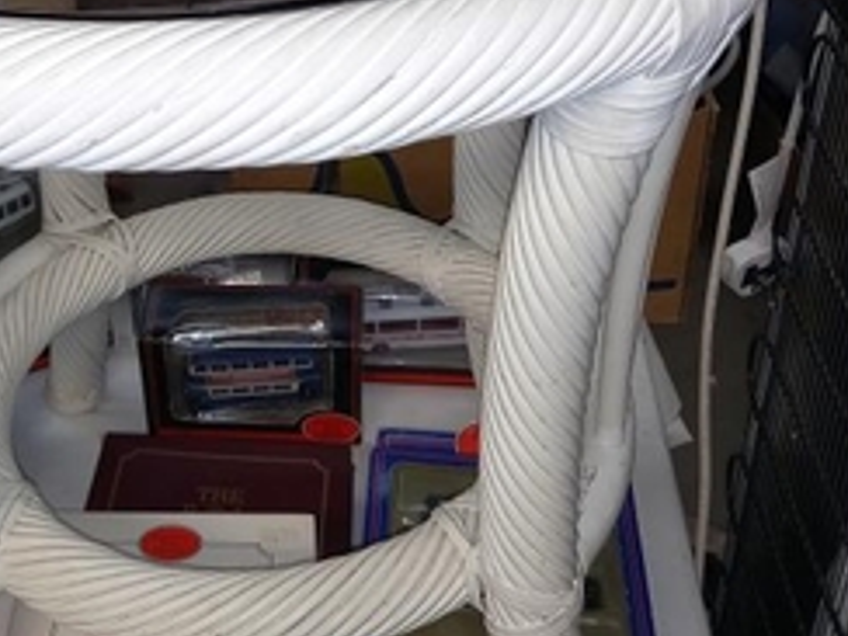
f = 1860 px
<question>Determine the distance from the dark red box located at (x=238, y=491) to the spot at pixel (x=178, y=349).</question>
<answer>106 millimetres</answer>
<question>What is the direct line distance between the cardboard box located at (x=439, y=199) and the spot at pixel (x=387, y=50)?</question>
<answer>772 millimetres</answer>
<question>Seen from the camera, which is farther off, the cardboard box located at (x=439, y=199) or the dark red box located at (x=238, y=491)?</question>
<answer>the cardboard box</answer>
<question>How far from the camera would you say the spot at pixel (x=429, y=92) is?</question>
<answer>695 millimetres</answer>
